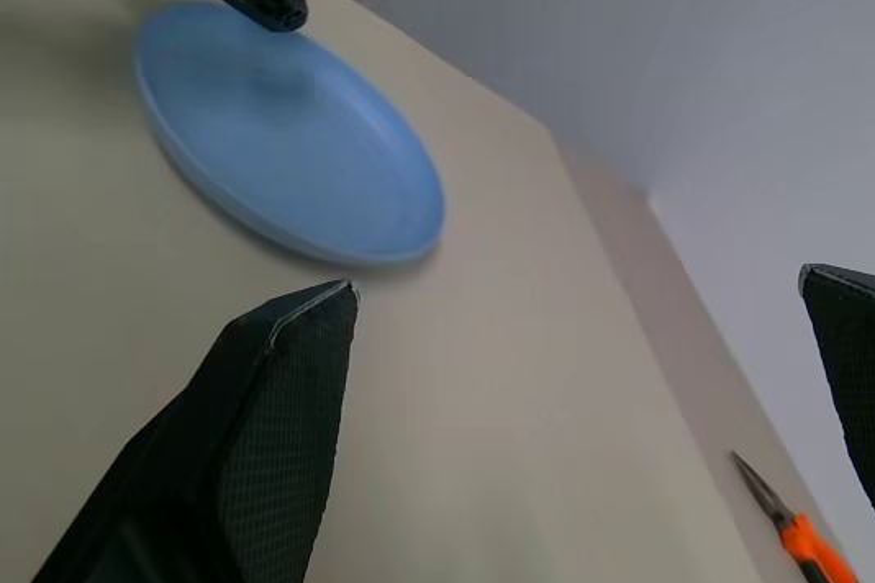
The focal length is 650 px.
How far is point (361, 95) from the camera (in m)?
0.445
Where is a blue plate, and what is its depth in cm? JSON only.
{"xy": [282, 136], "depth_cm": 36.4}
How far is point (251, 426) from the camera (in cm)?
6.4
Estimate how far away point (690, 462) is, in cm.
47.2
